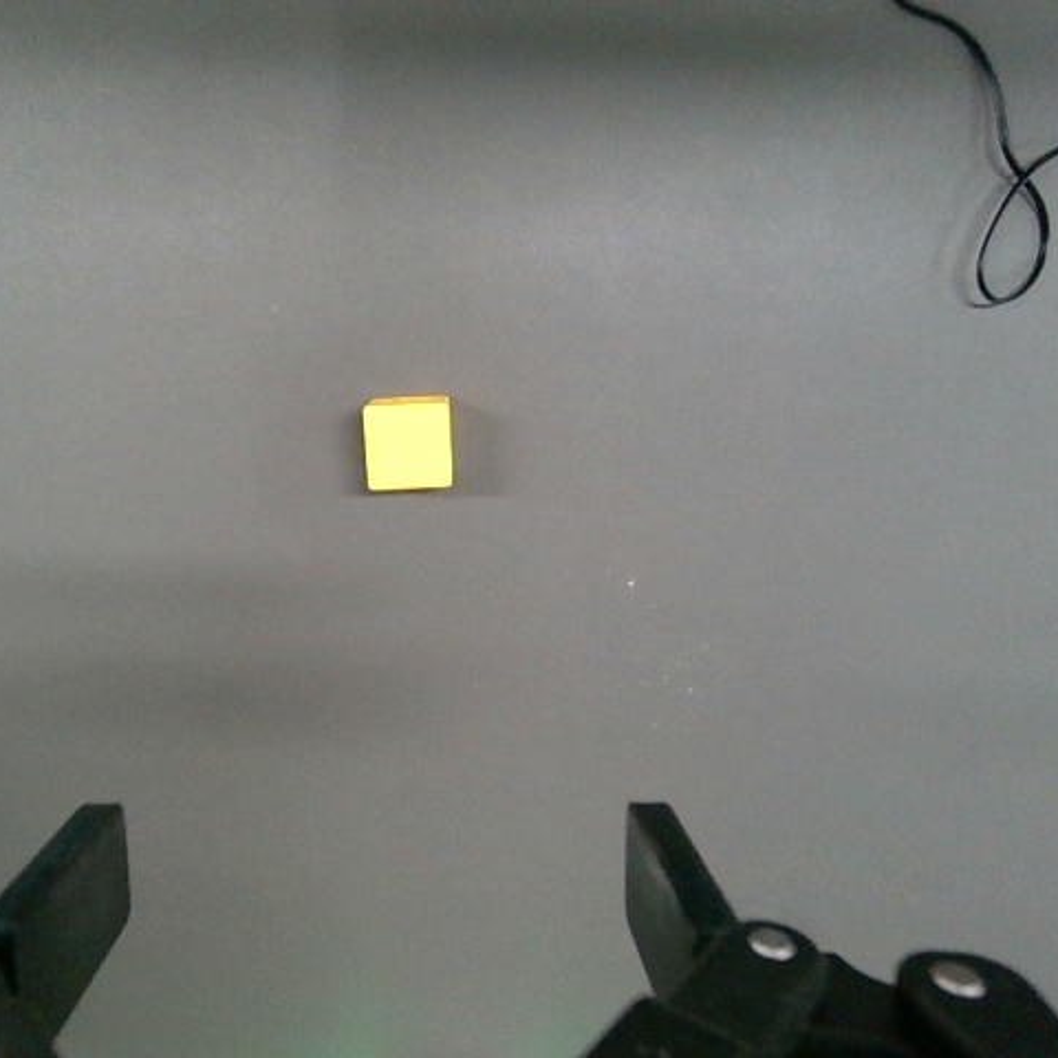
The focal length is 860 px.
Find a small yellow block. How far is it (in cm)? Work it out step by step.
Position in the image: (406, 428)
Opposite edges: (405, 398), (410, 489)
Size in pixels = sqrt((410 - 405)^2 + (489 - 398)^2) = 91 px
Physical size: about 5.2 cm
Distance = focal length * physical size / size in pixels = 860 * 5.2 / 91 = 49.1 cm
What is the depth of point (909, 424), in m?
0.530
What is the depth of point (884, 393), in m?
0.526
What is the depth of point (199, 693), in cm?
58.3
